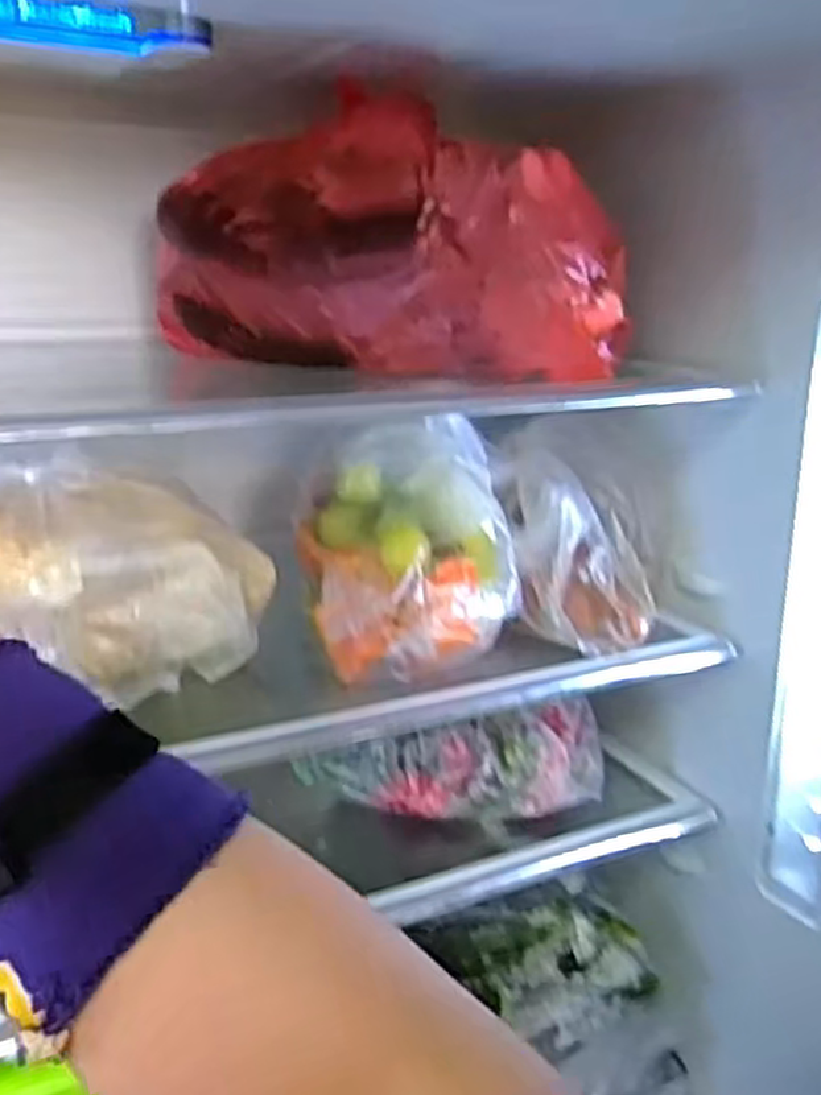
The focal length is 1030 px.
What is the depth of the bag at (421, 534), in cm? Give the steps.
Endpoints: (383, 425), (433, 672)
Actual size ≈ 14.3 cm
Size in pixels = √((433 - 383)² + (672 - 425)²) = 252 px
Distance = focal length × actual size / size in pixels = 1030 × 14.3 / 252 = 58.4 cm
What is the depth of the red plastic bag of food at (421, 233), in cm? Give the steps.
Endpoints: (156, 224), (623, 245)
Actual size ≈ 26.7 cm
Size in pixels = √((623 - 156)² + (245 - 224)²) = 467 px
Distance = focal length × actual size / size in pixels = 1030 × 26.7 / 467 = 58.9 cm
